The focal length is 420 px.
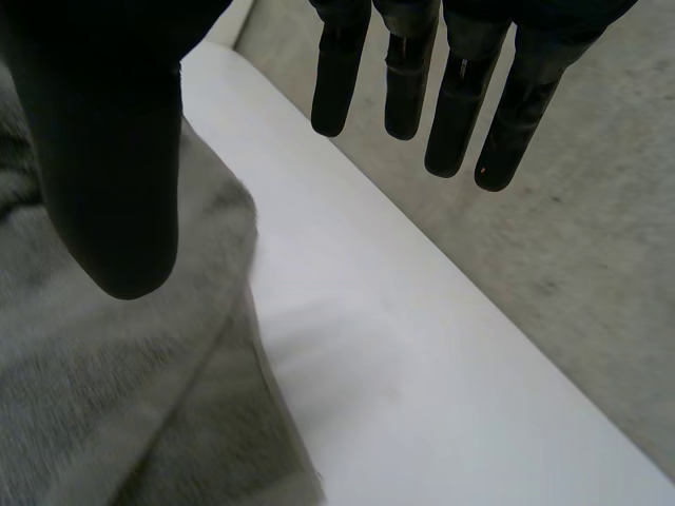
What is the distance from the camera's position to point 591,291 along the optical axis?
547 millimetres

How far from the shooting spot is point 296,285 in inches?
14.84

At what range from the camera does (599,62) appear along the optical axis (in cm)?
52.0

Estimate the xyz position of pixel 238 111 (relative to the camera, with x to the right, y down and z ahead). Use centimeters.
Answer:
(-14.0, -20.4, 61.1)

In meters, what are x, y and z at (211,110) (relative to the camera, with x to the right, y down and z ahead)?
(-0.164, -0.187, 0.555)

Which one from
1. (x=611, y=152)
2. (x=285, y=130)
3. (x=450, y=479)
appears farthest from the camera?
(x=285, y=130)

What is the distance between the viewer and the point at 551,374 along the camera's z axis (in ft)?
1.793

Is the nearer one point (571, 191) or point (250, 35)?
point (571, 191)

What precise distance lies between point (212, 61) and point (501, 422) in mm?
702

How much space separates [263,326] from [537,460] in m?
0.285

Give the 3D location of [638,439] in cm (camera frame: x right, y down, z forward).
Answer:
(39.1, 24.4, 52.9)

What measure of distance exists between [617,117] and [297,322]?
1.564ft

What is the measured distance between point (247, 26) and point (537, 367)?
84.5 centimetres

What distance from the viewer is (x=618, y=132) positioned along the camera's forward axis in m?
0.514

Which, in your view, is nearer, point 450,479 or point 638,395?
point 450,479

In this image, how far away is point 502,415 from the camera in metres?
0.406

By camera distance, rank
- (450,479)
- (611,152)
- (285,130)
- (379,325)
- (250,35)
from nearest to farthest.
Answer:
(450,479), (379,325), (611,152), (285,130), (250,35)

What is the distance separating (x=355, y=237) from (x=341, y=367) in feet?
0.703

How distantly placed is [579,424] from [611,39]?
472 mm

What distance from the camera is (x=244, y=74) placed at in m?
0.782

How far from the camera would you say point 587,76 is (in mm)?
529

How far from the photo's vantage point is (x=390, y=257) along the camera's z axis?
530mm

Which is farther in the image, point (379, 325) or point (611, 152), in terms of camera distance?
point (611, 152)
